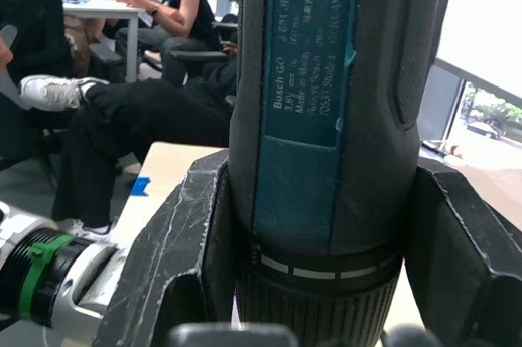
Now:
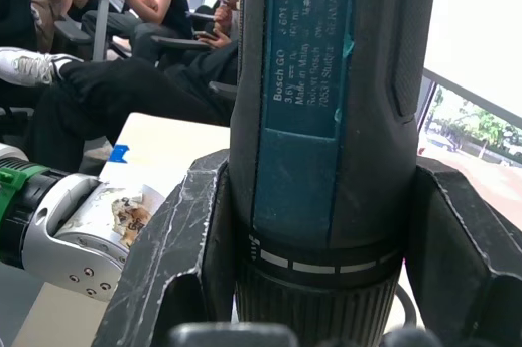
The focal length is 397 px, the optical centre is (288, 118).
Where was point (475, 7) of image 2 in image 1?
[498, 1]
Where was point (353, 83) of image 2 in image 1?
moved
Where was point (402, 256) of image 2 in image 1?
on the gripper
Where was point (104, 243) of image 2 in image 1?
hidden
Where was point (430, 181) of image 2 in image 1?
on the gripper
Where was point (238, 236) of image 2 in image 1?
on the gripper
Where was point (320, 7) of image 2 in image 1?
moved
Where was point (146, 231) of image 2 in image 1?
on the gripper
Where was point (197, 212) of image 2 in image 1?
on the gripper
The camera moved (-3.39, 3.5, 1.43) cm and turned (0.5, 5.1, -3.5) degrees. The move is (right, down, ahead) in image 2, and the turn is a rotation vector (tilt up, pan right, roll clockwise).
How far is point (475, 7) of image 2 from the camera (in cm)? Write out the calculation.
Match in image 1: (498, 1)
Lens distortion: small
With the camera's turn undone = (498, 1) rotated by (-0.5, -5.1, 3.5) degrees = (461, 21)
Disparity in x = 461 - 475 = -14 px
Pixels from centre = 461 - 288 = 173 px
Depth = (focal length * move right - pixels from centre * move ahead) / disparity = (397 * (-3.39) - 173 * 1.43) / (-14) = (-1345.83 - 247.39) / (-14) = -1593.22 / (-14) = 113.8 cm
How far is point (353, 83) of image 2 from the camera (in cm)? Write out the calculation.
Match in image 1: it moved, so can't triangulate
Estimated depth: about 6.3 cm
